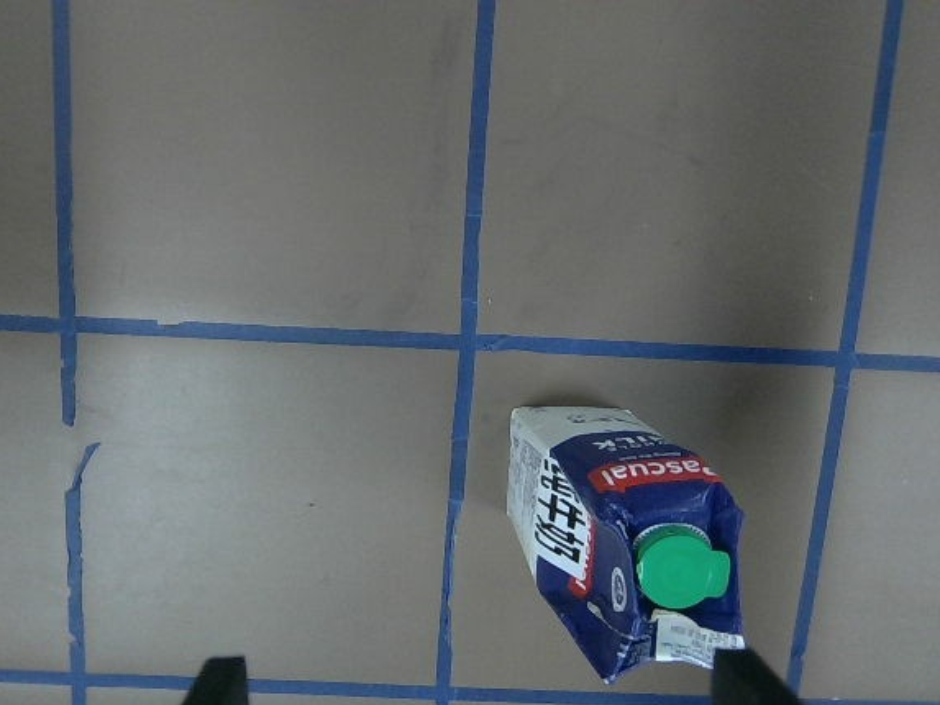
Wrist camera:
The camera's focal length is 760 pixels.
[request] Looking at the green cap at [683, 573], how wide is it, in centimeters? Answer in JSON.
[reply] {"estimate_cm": 3.6}
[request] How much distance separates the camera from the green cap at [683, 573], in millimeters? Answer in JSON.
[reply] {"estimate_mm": 298}
